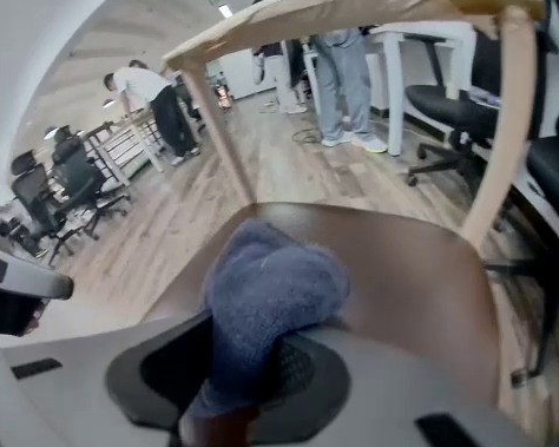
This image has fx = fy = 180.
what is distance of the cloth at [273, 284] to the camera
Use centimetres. About 8.1cm.
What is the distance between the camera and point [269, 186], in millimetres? The camera is 1117mm from point [269, 186].
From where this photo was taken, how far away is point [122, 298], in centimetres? Maybe 67.4cm.
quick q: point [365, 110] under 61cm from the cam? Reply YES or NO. NO
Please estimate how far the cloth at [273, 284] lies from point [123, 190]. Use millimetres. 2901mm or so.
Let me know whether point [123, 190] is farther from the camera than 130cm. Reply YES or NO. YES
